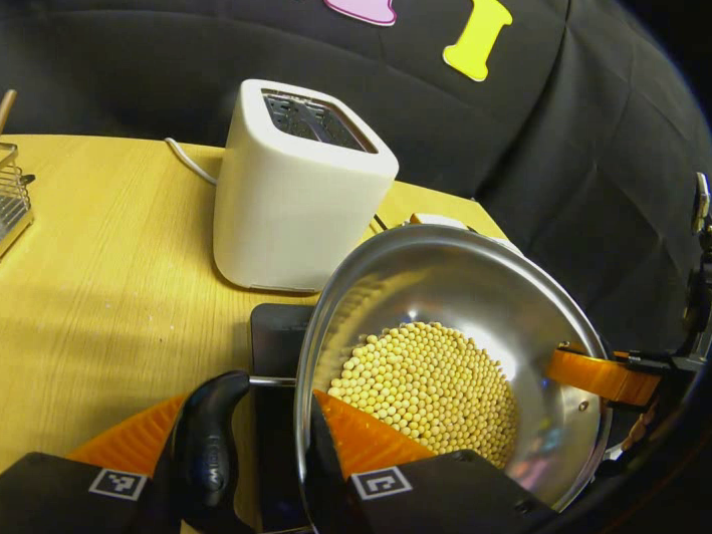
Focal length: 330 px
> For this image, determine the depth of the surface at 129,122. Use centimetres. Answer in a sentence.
The camera sees the surface at 129,122 at a depth of 43.8 centimetres.
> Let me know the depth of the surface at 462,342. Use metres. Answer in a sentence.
The range from the camera to the surface at 462,342 is 0.245 metres.
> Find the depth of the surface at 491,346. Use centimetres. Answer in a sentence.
In this image, the depth of the surface at 491,346 is roughly 25.6 centimetres.
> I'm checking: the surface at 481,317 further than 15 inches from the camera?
no
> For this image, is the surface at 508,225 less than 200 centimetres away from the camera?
yes
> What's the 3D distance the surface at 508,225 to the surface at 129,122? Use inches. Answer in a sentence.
The distance of the surface at 508,225 from the surface at 129,122 is about 42.3 inches.
